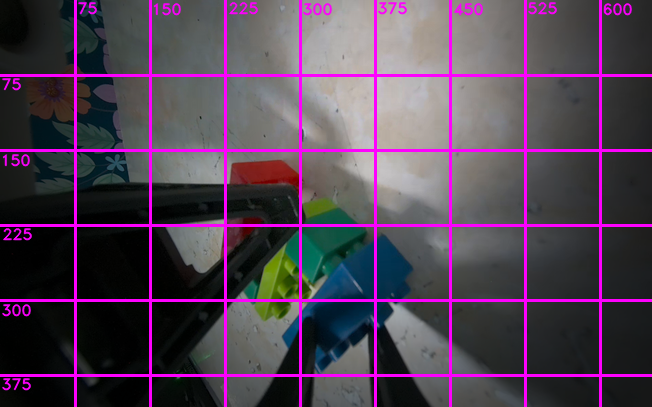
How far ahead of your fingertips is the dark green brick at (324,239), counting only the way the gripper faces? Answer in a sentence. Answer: I'd say 1.5 cm.
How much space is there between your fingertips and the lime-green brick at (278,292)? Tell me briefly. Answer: 3.2 cm.
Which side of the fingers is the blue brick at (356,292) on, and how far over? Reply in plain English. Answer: 0.6 cm right to line up with the blue brick at (356,292).
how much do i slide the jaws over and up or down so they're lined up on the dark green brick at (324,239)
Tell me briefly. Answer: 0.6 cm left and 3.1 cm up, then it's aligned.
